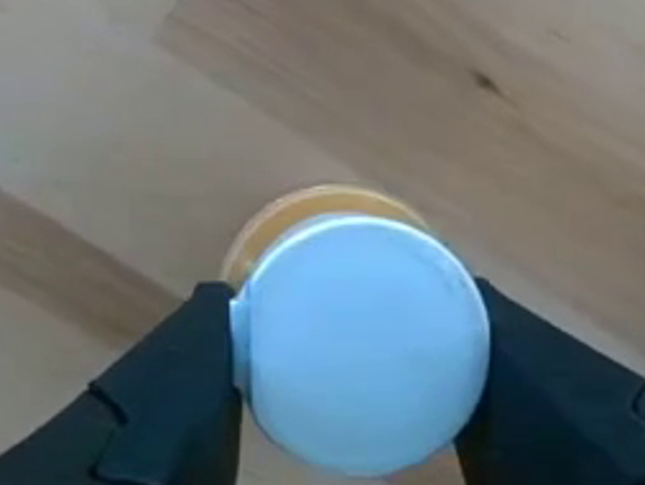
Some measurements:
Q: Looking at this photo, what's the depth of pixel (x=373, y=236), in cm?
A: Pixel (x=373, y=236) sits about 8.7 centimeters away.
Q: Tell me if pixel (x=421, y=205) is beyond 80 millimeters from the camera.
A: Yes.
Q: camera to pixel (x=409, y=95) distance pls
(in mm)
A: 178 millimeters, roughly.
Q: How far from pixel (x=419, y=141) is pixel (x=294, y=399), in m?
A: They're about 0.104 meters apart.
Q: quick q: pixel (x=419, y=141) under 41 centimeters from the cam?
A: Yes.
